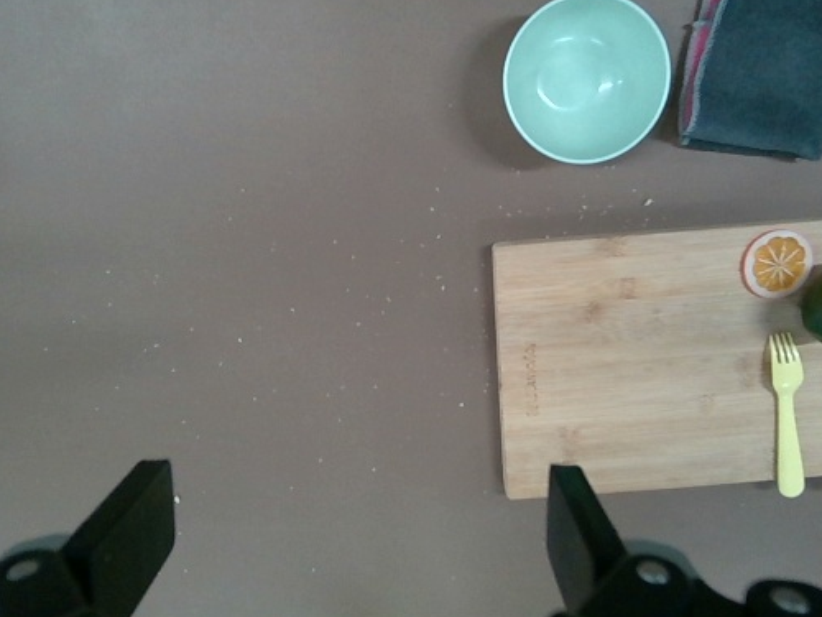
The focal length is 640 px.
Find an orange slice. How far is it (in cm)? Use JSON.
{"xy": [778, 257], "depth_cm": 51.9}
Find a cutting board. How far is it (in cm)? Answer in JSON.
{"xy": [632, 334], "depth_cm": 53.6}
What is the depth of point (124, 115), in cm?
51.3
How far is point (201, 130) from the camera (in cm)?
51.5
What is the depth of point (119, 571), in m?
0.122
